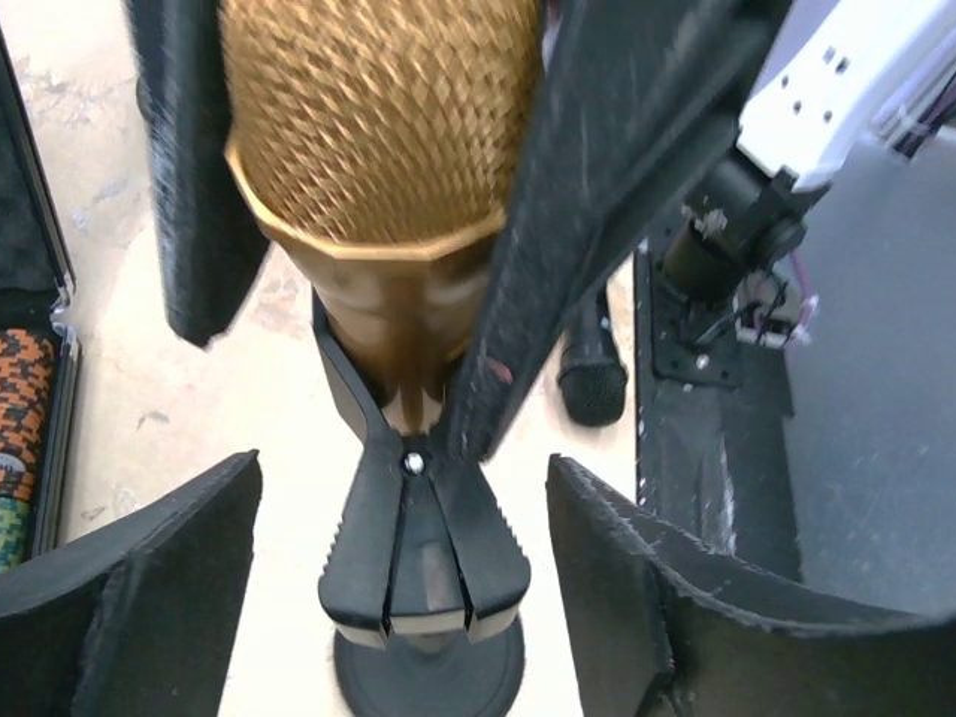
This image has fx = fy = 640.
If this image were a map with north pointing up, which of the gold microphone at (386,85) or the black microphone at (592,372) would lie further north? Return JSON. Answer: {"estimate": "the gold microphone"}
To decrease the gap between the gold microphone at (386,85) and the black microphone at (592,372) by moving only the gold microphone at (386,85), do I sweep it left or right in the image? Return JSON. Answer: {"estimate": "right"}
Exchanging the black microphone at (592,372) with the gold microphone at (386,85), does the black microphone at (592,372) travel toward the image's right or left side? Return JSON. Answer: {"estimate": "left"}
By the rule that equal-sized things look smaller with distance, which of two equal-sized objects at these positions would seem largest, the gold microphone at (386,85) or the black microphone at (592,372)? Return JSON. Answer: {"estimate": "the gold microphone"}
